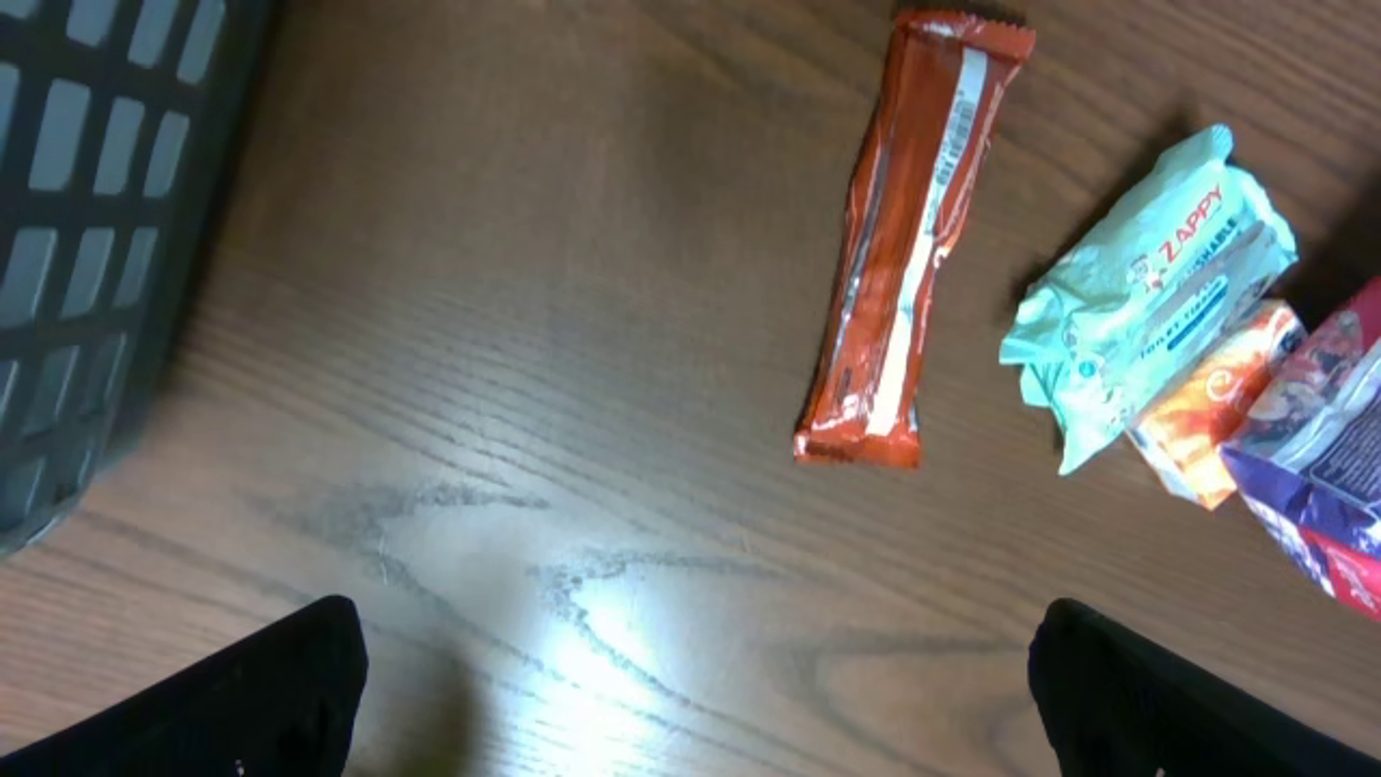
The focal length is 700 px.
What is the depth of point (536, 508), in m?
0.292
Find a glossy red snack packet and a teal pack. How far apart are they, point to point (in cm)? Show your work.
Glossy red snack packet: at (956, 52), depth ≈ 25.4 cm
Teal pack: at (1168, 270), depth ≈ 25.4 cm
Difference across the image ≈ 11.1 cm
Depth difference = 25.4 − 25.4 = 0.0 cm
Distance = √(difference across the image² + depth difference²) = √(11.1² + 0.0²) = 11.1 cm
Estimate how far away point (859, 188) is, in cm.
26.5
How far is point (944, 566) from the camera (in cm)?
31.1
